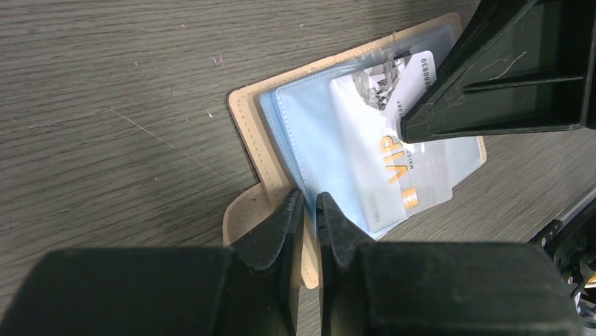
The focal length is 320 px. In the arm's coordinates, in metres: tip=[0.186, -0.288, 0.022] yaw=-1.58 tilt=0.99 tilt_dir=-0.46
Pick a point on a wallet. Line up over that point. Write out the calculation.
Wallet: at (247, 116)
Spot straight below the gripper: (299, 196)
Offset right in the image ≈ -0.027 m
Offset up in the image ≈ 0.037 m
Image right, in the arm's axes = (cos(yaw), sin(yaw)) = (cos(-1.58), sin(-1.58)) = (-0.009, -1.000)
Image up, in the arm's axes = (-sin(yaw), cos(yaw)) = (1.000, -0.009)
Move = offset right * image right + offset up * image up = -0.027 * (-0.009, -1.000) + 0.037 * (1.000, -0.009) = (0.037, 0.027) m
Goal = tip + move = (0.186, -0.288) + (0.037, 0.027) = (0.223, -0.261) m
Length of the move = sqrt(0.037^2 + 0.027^2) = 0.046 m
Lined up before the move (within 0.02 m)? 0.046 >= 0.02, so no
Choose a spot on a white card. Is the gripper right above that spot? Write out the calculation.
White card: at (386, 169)
Spot straight below the gripper: (299, 196)
Offset right in the image ≈ 0.047 m
Offset up in the image ≈ 0.011 m
Image right, in the arm's axes = (cos(yaw), sin(yaw)) = (cos(-1.58), sin(-1.58)) = (-0.009, -1.000)
Image up, in the arm's axes = (-sin(yaw), cos(yaw)) = (1.000, -0.009)
Move = offset right * image right + offset up * image up = 0.047 * (-0.009, -1.000) + 0.011 * (1.000, -0.009) = (0.011, -0.047) m
Goal = tip + move = (0.186, -0.288) + (0.011, -0.047) = (0.197, -0.335) m
Length of the move = sqrt(0.011^2 + (-0.047)^2) = 0.048 m
Lined up (within 0.02 m)? 0.048 >= 0.02, so no
